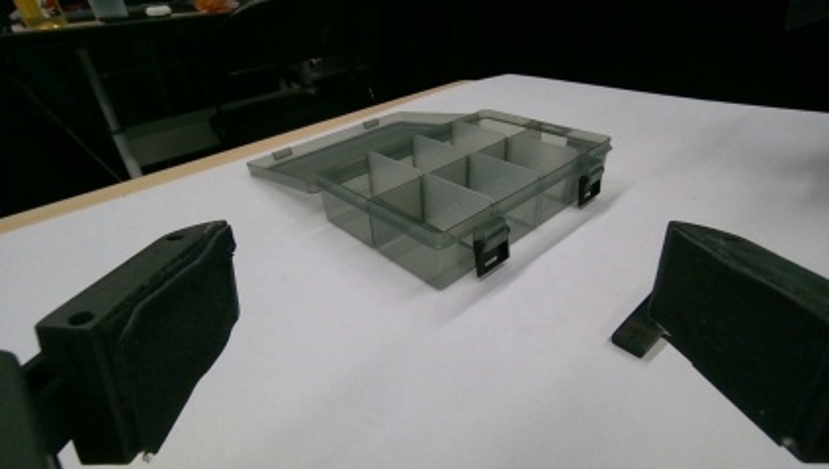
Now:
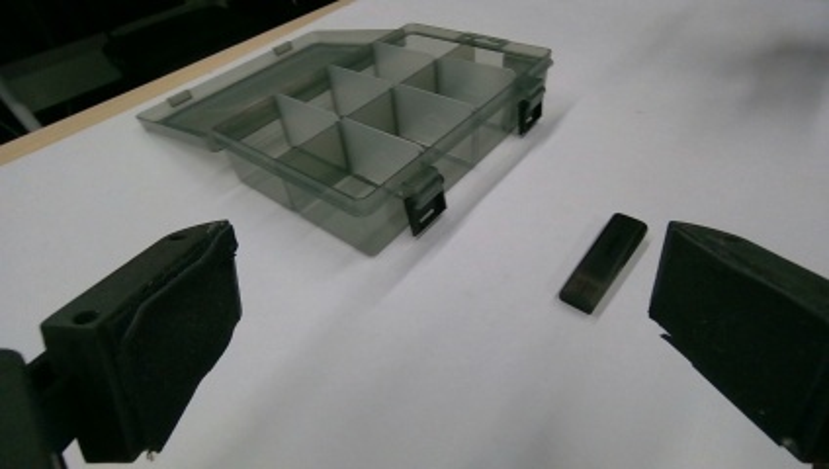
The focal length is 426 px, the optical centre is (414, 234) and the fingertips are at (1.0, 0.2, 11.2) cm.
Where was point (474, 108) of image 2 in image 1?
[540, 175]
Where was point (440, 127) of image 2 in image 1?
[507, 191]
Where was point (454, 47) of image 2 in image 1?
[522, 130]
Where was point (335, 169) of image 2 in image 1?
[412, 216]
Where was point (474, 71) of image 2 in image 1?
[539, 148]
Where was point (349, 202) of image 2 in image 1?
[428, 235]
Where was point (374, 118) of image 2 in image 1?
[450, 178]
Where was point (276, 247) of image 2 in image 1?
[352, 274]
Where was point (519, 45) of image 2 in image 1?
[581, 133]
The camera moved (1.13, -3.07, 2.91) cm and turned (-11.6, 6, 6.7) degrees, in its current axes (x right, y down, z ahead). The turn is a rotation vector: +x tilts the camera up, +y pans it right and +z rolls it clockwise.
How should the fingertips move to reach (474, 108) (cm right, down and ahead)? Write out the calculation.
In image 1: (540, 175)
Lens distortion: small
Corrected for the turn = (540, 175) rotated by (11.6, -6, -6.7) degrees = (485, 74)
Parallax in y = 74 - 108 = -34 px
Pixels from centre = 74 - 234 = -160 px
Depth = (focal length · move down - pixels from centre · move ahead) / parallax = (426 · (-3.07) - (-160) · 2.91) / (-34) = (-1307.82 - (-465.6)) / (-34) = -842.22 / (-34) = 24.8 cm
Right of the camera = (x - centre x) · depth / focal length = (474 - 414) · 24.8 / 426 = 3.5 cm
Down from the camera = (y - centre y) · depth / focal length = (108 - 234) · 24.8 / 426 = -7.3 cm
From the fingertips = (right, down, depth) - fingertips = (3.5, -7.3, 24.8) - (1.0, 0.2, 11.2) = (2.5, -7.5, 13.6) cm
Is that point where the fingertips would close? no
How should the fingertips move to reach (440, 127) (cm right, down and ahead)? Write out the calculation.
In image 1: (507, 191)
Lens distortion: small
Corrected for the turn = (507, 191) rotated by (11.6, -6, -6.7) degrees = (453, 94)
Parallax in y = 94 - 127 = -33 px
Pixels from centre = 94 - 234 = -140 px
Depth = (focal length · move down - pixels from centre · move ahead) / parallax = (426 · (-3.07) - (-140) · 2.91) / (-33) = (-1307.82 - (-407.4)) / (-33) = -900.42 / (-33) = 27.3 cm
Right of the camera = (x - centre x) · depth / focal length = (440 - 414) · 27.3 / 426 = 1.7 cm
Down from the camera = (y - centre y) · depth / focal length = (127 - 234) · 27.3 / 426 = -6.9 cm
From the fingertips = (right, down, depth) - fingertips = (1.7, -6.9, 27.3) - (1.0, 0.2, 11.2) = (0.7, -7.1, 16.1) cm
Is that point where the fingertips would close? no
